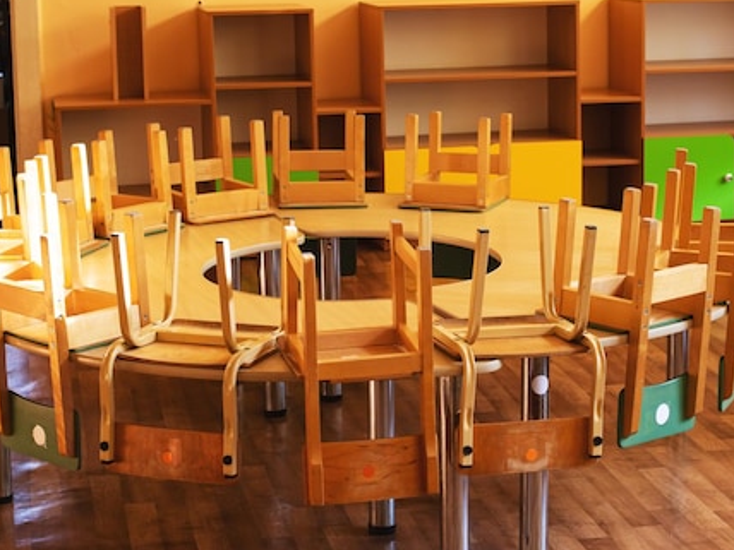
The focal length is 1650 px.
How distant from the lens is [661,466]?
496 centimetres

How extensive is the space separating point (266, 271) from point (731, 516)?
1747 millimetres

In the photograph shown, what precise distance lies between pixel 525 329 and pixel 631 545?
813 mm

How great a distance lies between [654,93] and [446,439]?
537 centimetres

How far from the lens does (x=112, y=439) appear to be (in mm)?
3777

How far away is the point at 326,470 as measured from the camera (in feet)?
11.9

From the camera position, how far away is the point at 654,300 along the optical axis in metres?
3.84

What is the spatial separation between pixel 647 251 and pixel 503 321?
1.41ft

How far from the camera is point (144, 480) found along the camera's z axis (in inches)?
194

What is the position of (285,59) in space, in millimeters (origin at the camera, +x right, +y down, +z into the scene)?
(-418, -1110, 8460)

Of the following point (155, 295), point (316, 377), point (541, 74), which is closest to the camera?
point (316, 377)

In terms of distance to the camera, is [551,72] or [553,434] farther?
[551,72]

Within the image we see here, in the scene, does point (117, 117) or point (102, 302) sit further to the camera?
point (117, 117)

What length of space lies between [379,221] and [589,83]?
3.70m

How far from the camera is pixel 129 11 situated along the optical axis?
797 cm

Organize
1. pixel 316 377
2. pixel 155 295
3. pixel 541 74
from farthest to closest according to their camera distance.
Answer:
pixel 541 74, pixel 155 295, pixel 316 377

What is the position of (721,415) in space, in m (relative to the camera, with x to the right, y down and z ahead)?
(1.17, 0.47, 5.47)

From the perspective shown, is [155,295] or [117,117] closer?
[155,295]

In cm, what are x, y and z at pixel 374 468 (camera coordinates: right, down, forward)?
(2, 43, 367)

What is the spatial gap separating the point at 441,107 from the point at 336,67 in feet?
2.00

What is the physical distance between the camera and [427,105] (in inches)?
342

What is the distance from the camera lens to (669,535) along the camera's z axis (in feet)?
14.5

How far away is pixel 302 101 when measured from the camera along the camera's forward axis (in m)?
8.27
